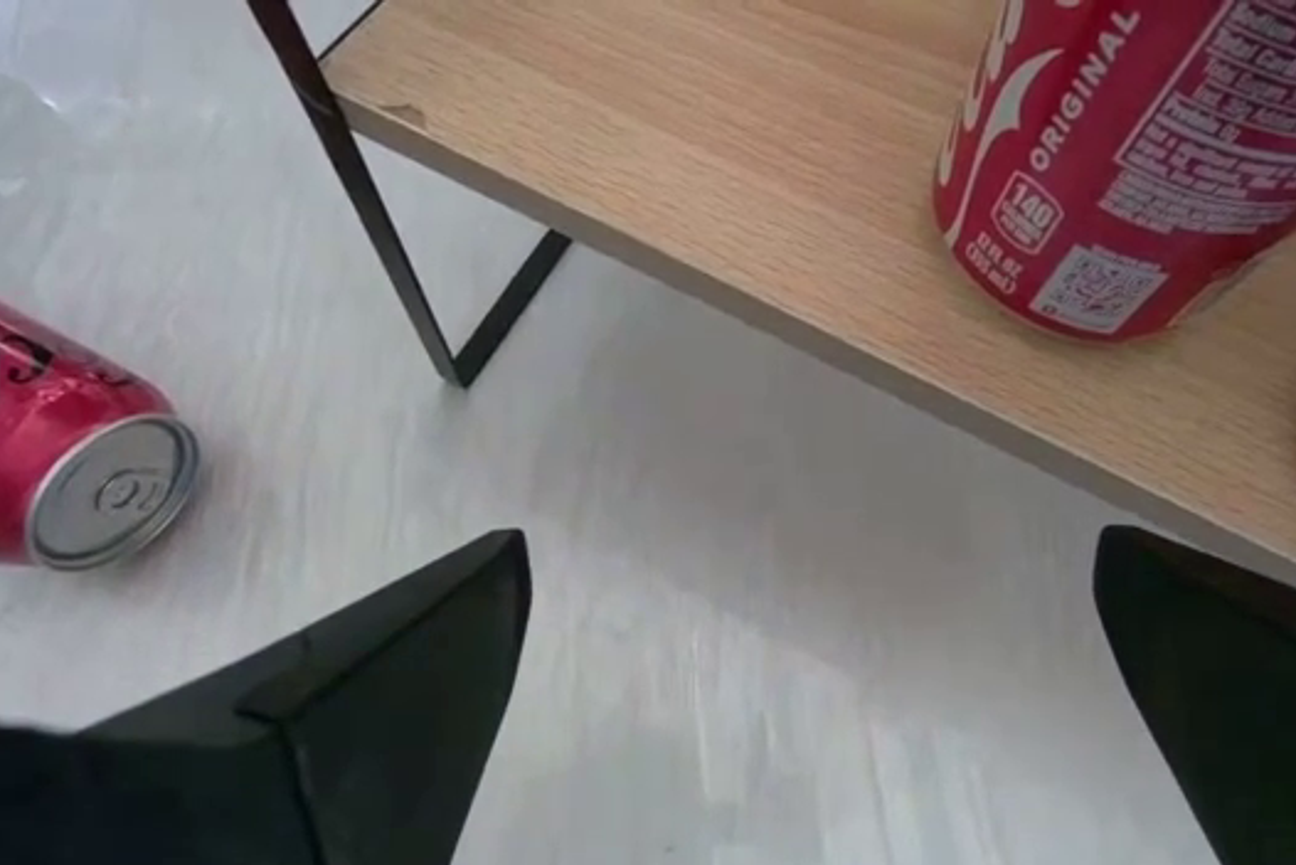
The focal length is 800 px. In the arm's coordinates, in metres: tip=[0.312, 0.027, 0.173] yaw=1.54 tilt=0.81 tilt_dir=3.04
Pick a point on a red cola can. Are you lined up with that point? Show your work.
Red cola can: pixel (1174, 121)
Spot straight below the gripper: (734, 723)
Error right in the image ≈ 0.051 m
Error up in the image ≈ 0.063 m
Image right, in the arm's axes = (cos(yaw), sin(yaw)) = (cos(1.54), sin(1.54)) = (0.031, 1.000)
Image up, in the arm's axes = (-sin(yaw), cos(yaw)) = (-1.000, 0.031)
Move = error right × image right + error up × image up = 0.051 × (0.031, 1.000) + 0.063 × (-1.000, 0.031) = (-0.061, 0.053) m
New position = tip + move = (0.312, 0.027) + (-0.061, 0.053) = (0.251, 0.080) m
Distance to move = √((-0.061)² + 0.053²) = 0.081 m
Lined up (within 0.02 m)? 0.081 ≥ 0.02, so no
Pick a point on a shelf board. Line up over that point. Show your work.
Shelf board: pixel (708, 134)
Spot straight below the gripper: (734, 723)
Error right in the image ≈ -0.015 m
Error up in the image ≈ 0.110 m
Image right, in the arm's axes = (cos(yaw), sin(yaw)) = (cos(1.54), sin(1.54)) = (0.031, 1.000)
Image up, in the arm's axes = (-sin(yaw), cos(yaw)) = (-1.000, 0.031)
Move = error right × image right + error up × image up = -0.015 × (0.031, 1.000) + 0.110 × (-1.000, 0.031) = (-0.110, -0.012) m
New position = tip + move = (0.312, 0.027) + (-0.110, -0.012) = (0.202, 0.015) m
Distance to move = √((-0.110)² + (-0.012)²) = 0.111 m
Lined up before the move (within 0.02 m)? 0.111 ≥ 0.02, so no
